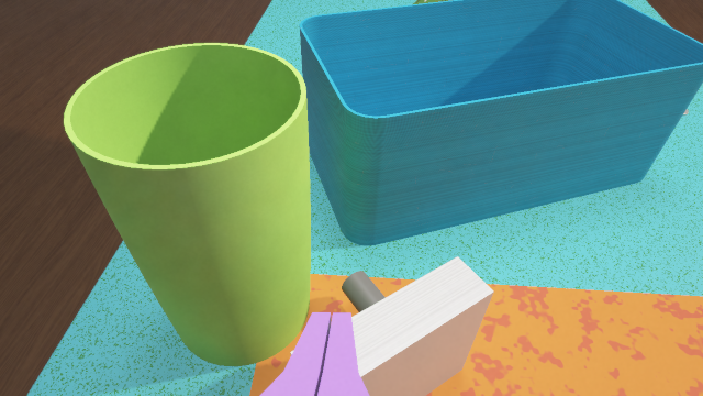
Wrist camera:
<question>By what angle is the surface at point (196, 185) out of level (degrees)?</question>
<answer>Approximately 90°</answer>
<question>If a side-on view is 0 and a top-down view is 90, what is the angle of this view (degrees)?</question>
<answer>Approximately 44°</answer>
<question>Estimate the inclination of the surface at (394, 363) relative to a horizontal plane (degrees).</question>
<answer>Approximately 90°</answer>
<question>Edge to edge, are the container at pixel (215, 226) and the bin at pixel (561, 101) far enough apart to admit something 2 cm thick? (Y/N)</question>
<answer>Y</answer>
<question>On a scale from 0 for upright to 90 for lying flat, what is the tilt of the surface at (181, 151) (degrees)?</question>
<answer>Approximately 1°</answer>
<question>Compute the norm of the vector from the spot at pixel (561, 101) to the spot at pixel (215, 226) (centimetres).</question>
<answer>Approximately 22 cm</answer>
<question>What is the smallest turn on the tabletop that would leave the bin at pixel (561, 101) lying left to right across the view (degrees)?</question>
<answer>Approximately 18°</answer>
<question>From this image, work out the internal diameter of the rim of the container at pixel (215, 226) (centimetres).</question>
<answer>Approximately 8 cm</answer>
